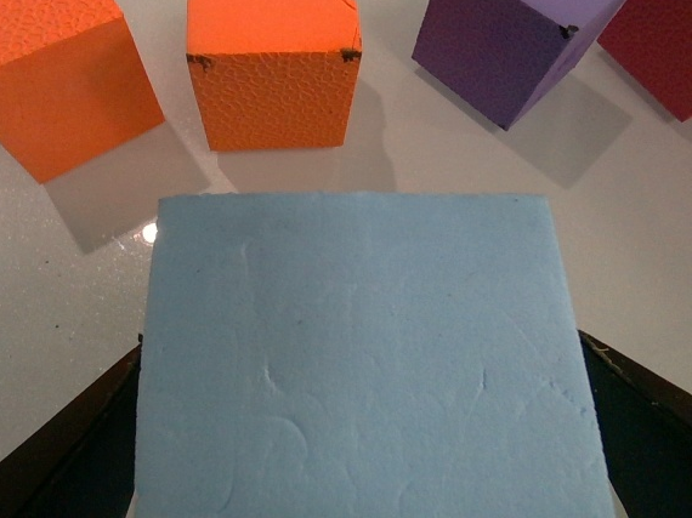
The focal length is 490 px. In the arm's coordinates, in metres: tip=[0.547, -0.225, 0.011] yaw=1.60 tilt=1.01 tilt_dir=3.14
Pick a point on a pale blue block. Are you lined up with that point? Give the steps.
Pale blue block: at (364, 360)
Where the gripper would land if lowered straight down: (345, 335)
Offset right in the picture ~ -0.003 m
Offset up in the picture ~ -0.014 m
Picture right, in the arm's axes = (cos(yaw), sin(yaw)) = (cos(1.60), sin(1.60)) = (-0.029, 1.000)
Picture up, in the arm's axes = (-sin(yaw), cos(yaw)) = (-1.000, -0.029)
Move = offset right * picture right + offset up * picture up = -0.003 * (-0.029, 1.000) + (-0.014) * (-1.000, -0.029) = (0.014, -0.003) m
New position = tip + move = (0.547, -0.225) + (0.014, -0.003) = (0.561, -0.228) m
Distance to move = sqrt(0.014**2 + (-0.003)**2) = 0.014 m
Lined up (within 0.02 m)? 0.014 < 0.02, so yes
